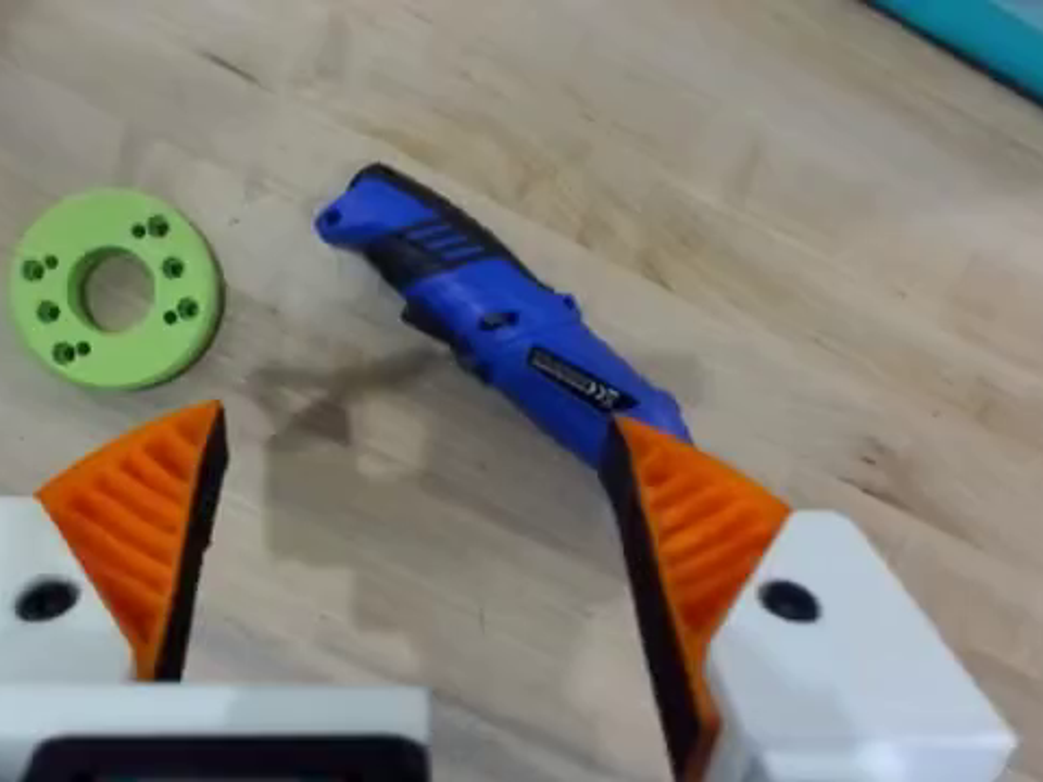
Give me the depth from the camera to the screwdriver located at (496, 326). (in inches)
11.7 in
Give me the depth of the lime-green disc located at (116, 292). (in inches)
12.9 in
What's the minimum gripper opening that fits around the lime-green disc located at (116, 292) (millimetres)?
79 mm
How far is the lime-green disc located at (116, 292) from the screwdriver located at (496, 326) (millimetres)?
158 mm
